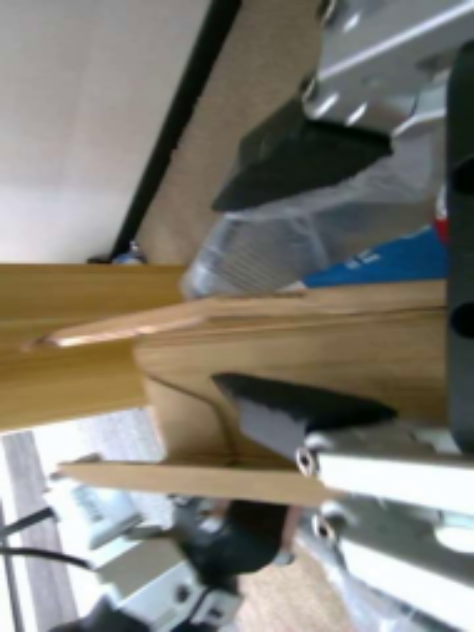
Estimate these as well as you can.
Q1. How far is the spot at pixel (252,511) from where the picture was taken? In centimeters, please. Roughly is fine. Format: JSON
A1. {"answer_cm": 18}

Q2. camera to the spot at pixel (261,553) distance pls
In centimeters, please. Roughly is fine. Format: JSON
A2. {"answer_cm": 17}

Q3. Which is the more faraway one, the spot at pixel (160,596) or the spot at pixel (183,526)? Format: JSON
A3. {"answer": "spot at pixel (183,526)"}

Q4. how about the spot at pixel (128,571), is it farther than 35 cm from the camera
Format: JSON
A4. {"answer": false}

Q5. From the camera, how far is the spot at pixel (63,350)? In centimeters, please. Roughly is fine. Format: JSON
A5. {"answer_cm": 72}

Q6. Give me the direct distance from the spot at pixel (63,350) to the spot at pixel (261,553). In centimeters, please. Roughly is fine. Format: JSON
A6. {"answer_cm": 63}

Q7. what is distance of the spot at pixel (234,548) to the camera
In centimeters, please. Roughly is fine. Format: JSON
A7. {"answer_cm": 17}

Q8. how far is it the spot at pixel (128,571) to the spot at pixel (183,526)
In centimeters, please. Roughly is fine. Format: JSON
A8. {"answer_cm": 3}

